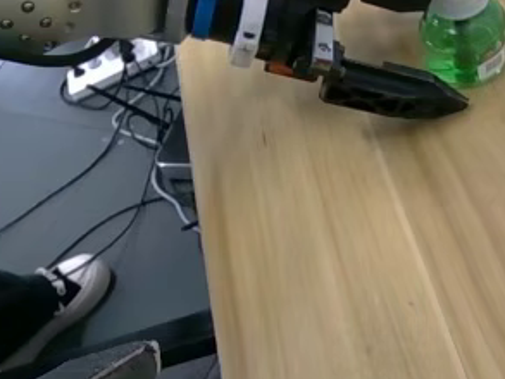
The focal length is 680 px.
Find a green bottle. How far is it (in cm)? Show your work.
Location: (464, 26)
Opposite edges: (431, 3), (498, 3)
Span in pixels = 498 - 431 = 67 px
Physical span ≈ 3.6 cm
Depth = focal length · physical span / span in pixels = 680 · 3.6 / 67 = 36.5 cm
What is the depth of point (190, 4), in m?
0.33
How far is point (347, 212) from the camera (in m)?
0.33
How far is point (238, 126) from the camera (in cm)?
38.3
